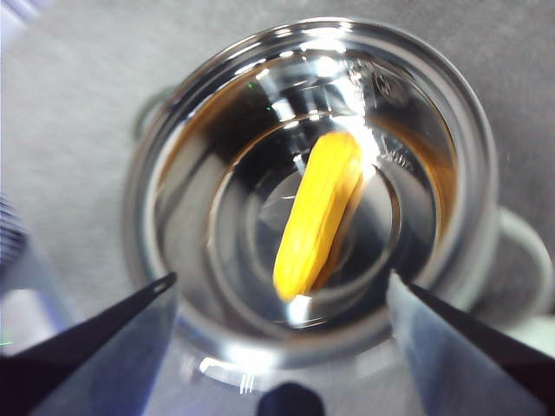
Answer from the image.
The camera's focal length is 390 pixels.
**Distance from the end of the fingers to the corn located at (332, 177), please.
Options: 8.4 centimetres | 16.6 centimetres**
16.6 centimetres

